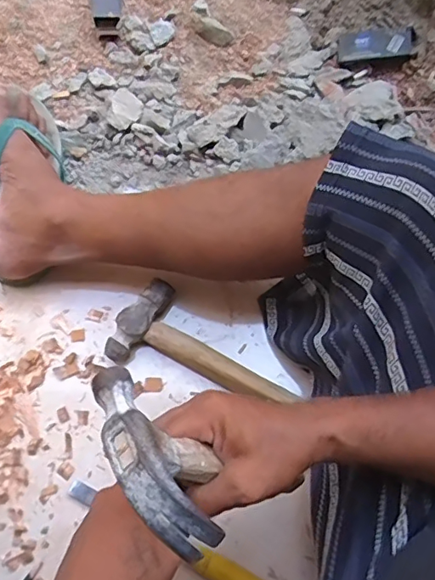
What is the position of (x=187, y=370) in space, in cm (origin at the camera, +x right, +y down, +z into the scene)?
(-3.6, 9.7, 62.1)

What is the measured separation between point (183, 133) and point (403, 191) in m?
0.37

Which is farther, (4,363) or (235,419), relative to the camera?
(4,363)

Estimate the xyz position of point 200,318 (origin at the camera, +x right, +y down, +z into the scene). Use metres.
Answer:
(-0.020, 0.036, 0.644)

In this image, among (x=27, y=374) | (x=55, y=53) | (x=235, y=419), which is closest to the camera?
(x=235, y=419)

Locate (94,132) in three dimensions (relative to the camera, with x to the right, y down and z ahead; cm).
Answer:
(-17.8, -23.0, 72.7)

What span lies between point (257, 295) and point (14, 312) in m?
0.31

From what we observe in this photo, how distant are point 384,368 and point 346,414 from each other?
0.10 meters

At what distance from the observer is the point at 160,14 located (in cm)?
82.0

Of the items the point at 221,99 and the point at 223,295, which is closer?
the point at 223,295

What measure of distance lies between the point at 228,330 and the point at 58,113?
417 mm

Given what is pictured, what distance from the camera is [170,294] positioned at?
0.63m

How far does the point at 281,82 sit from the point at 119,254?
1.198 ft

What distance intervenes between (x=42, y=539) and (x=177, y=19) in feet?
2.51

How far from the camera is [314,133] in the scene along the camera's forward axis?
65.6cm

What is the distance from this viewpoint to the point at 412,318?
0.45 m

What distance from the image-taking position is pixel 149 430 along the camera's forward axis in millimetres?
324

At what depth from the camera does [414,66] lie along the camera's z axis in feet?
2.37

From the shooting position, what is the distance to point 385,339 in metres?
0.47

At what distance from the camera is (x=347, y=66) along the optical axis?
759 millimetres

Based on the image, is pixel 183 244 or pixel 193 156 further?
pixel 193 156

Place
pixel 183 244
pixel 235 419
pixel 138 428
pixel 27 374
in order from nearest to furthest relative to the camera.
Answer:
1. pixel 138 428
2. pixel 235 419
3. pixel 183 244
4. pixel 27 374

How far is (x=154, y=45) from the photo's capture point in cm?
79.0
